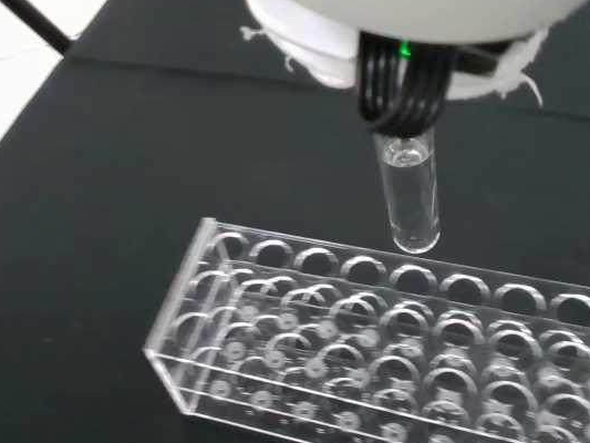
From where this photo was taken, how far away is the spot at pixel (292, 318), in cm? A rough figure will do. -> 38cm, roughly.
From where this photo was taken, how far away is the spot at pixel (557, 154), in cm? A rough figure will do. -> 45cm, roughly.
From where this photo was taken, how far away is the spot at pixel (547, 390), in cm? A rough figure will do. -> 34cm, roughly.
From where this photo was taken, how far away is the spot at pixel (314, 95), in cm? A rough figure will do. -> 51cm, roughly.
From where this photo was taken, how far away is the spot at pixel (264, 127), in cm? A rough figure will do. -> 49cm, roughly.
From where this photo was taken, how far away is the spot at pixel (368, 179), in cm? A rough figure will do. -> 45cm, roughly.
